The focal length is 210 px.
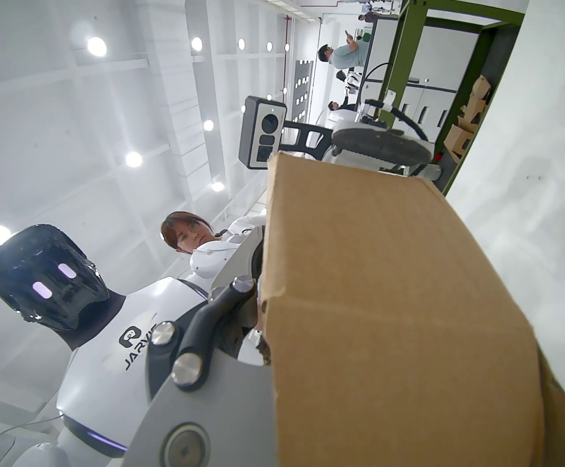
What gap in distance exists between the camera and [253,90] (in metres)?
5.309

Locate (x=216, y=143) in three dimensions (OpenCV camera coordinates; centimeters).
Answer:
(-134.4, -174.0, 472.3)

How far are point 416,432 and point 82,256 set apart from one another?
1.964 ft

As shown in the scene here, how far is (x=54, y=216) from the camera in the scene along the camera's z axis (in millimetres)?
2776

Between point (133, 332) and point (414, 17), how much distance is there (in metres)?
0.945

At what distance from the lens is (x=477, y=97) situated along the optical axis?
600 millimetres

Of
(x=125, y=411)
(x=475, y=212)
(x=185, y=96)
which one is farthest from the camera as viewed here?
(x=185, y=96)

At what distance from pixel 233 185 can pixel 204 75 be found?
2.428 m

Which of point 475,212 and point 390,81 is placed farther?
point 390,81

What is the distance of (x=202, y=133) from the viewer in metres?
4.521

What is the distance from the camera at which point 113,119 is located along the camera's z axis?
125.60 inches

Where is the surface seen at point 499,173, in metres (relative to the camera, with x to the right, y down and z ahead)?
(0.364, -0.077, 0.314)

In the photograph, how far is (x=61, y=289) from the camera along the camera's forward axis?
1.231 feet

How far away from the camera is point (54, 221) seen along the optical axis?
2.779 metres

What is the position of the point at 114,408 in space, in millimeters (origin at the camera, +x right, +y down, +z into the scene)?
(-228, 265, 267)

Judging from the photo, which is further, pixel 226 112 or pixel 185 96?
pixel 226 112

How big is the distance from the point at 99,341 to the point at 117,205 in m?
3.999

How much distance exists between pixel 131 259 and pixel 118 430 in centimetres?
438.8

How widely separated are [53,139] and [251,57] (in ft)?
14.309

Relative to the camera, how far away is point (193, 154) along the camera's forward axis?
173.28 inches

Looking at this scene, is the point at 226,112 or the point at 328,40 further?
the point at 328,40

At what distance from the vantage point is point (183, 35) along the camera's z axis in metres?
3.650

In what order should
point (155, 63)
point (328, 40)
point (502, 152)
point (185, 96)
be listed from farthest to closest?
point (328, 40), point (185, 96), point (155, 63), point (502, 152)
